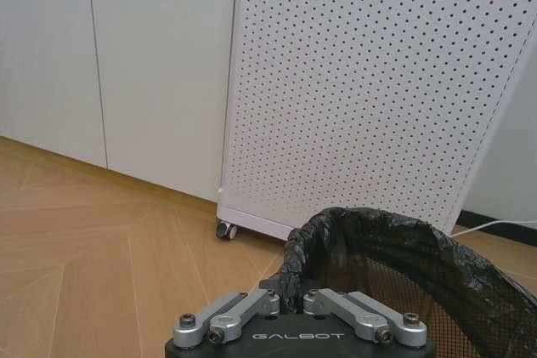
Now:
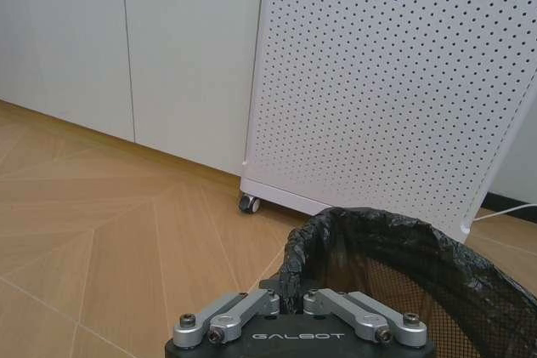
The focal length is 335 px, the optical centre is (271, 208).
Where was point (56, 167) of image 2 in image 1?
[23, 196]
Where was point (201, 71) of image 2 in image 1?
[174, 98]
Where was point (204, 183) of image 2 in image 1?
[180, 209]
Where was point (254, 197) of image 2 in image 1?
[231, 224]
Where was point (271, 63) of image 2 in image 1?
[244, 92]
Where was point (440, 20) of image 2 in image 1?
[407, 55]
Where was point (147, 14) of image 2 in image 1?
[117, 41]
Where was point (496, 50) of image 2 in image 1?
[460, 84]
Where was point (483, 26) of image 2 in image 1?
[446, 62]
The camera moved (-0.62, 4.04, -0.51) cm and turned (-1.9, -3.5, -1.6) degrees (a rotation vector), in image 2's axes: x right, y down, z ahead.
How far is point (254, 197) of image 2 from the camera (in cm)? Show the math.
Same point in image 1: (231, 224)
Lens distortion: small
Corrected for the turn = (231, 224) rotated by (1.9, 3.5, 1.6) degrees = (251, 212)
Shift in y = 212 - 197 = 15 px
Pixels from centre = 212 - 208 = 4 px
Depth = (focal length * move down - pixels from centre * move ahead) / shift = (335 * 4.04 - 4 * (-0.51)) / 15 = (1353.4 - (-2.04)) / 15 = 1355.44 / 15 = 90.4 cm
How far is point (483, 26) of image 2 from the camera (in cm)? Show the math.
Same point in image 1: (446, 62)
Lens distortion: small
Corrected for the turn = (446, 62) rotated by (1.9, 3.5, 1.6) degrees = (480, 49)
Shift in y = 49 - 26 = 23 px
Pixels from centre = 49 - 208 = -159 px
Depth = (focal length * move down - pixels from centre * move ahead) / shift = (335 * 4.04 - (-159) * (-0.51)) / 23 = (1353.4 - 81.09) / 23 = 1272.31 / 23 = 55.3 cm
